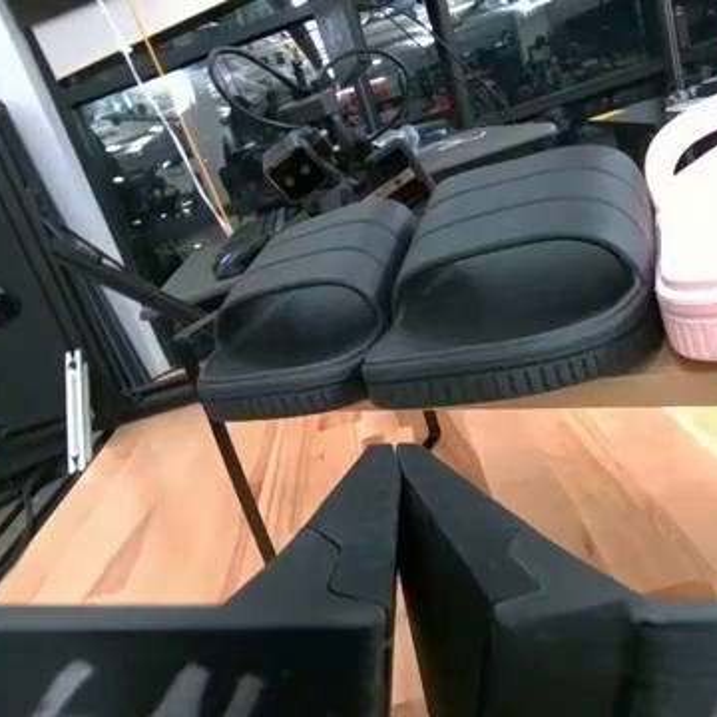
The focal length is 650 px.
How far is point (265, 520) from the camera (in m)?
0.498
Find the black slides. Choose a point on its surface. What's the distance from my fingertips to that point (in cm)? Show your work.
Where the fingertips would meet: pixel (402, 471), depth ≈ 10.9 cm
Black slides: pixel (486, 261), depth ≈ 22.9 cm
Ahead = object depth - fingertip depth = 22.9 - 10.9 = 12.0 cm
Right of the fingertips ≈ 4.2 cm
Down from the fingertips ≈ -5.4 cm
Total distance = √(ahead² + right² + down²) = √(12.0² + 4.2² + (-5.4)²) = 13.8 cm
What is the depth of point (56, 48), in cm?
327.2
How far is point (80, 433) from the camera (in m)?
0.756
